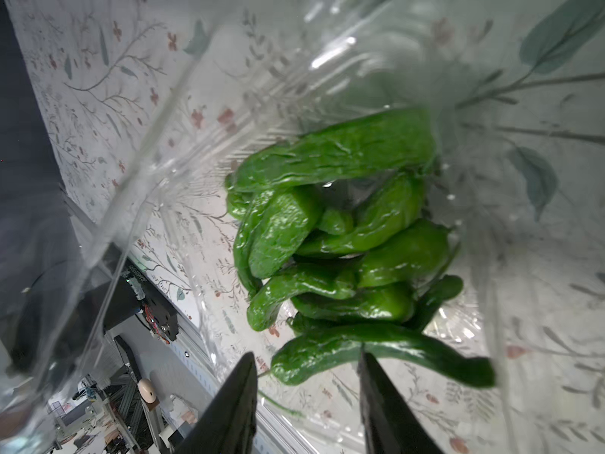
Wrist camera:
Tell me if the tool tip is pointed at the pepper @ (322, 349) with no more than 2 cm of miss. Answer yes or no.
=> Yes
